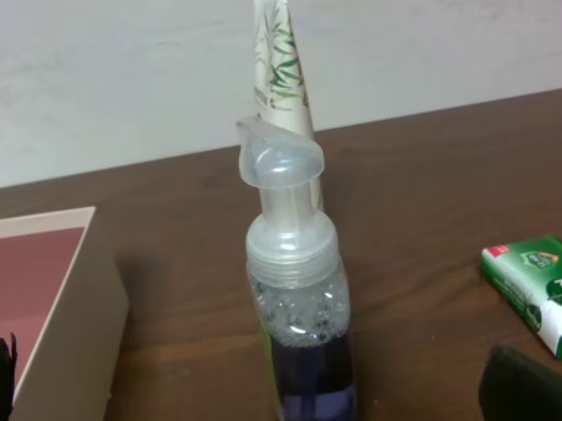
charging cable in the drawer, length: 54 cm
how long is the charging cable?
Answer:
54 cm
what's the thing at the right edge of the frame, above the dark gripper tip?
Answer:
It's a small green box or packet with some red and white on it.
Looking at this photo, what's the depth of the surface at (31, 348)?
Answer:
Estimated at 33.8 cm.
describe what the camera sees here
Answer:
A clear foaming pump bottle with dark liquid stands on a brown wooden surface, with a white leaf-patterned tube behind it, a green packet to the right, a pale-edged box with a reddish inside to the left, and a pale wall at the back.
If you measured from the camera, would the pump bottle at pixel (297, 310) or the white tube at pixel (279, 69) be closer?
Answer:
The pump bottle.
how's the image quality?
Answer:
A bit soft and grainy, evenly lit
